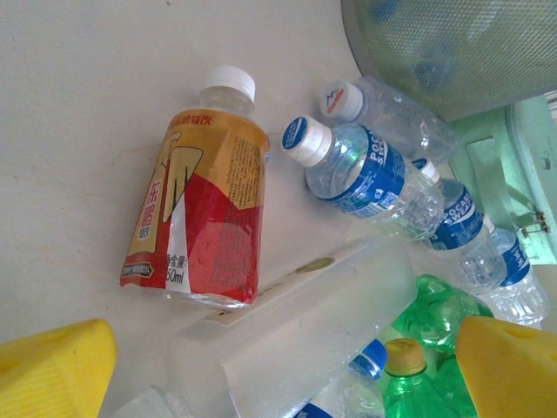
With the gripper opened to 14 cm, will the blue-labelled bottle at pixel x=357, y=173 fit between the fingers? yes
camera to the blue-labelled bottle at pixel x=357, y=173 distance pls around 23 cm
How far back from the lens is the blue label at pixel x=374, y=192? around 24 cm
